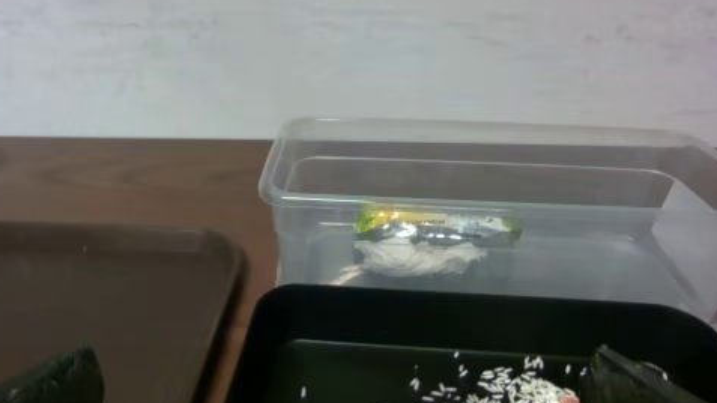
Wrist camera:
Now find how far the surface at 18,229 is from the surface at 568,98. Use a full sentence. Taking depth into account, the surface at 568,98 and the surface at 18,229 are 60.6 cm apart.
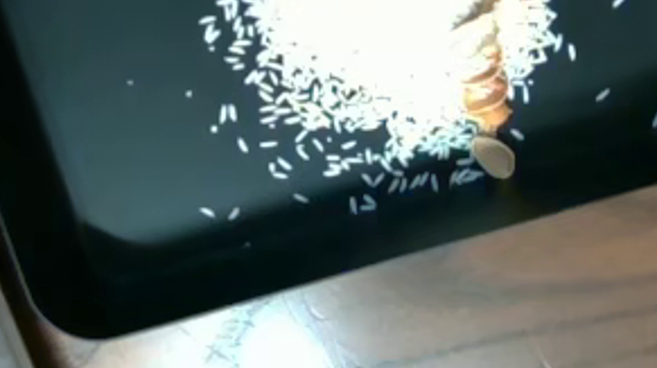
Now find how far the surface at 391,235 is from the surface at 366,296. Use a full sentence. Taking depth into account, the surface at 366,296 and the surface at 391,235 are 3.5 cm apart.
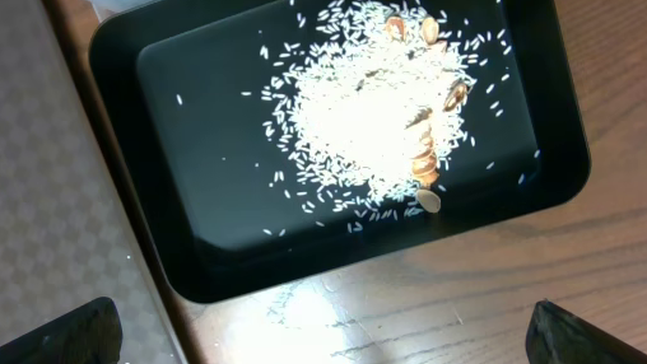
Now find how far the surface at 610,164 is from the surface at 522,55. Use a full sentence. Taking depth into account, the surface at 522,55 and the surface at 610,164 are 9.9 cm apart.
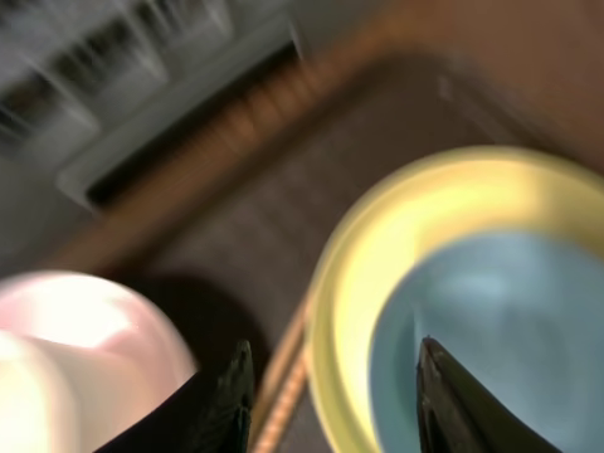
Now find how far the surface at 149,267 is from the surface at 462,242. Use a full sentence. Taking depth into account, the surface at 462,242 and the surface at 149,267 are 17.3 cm apart.
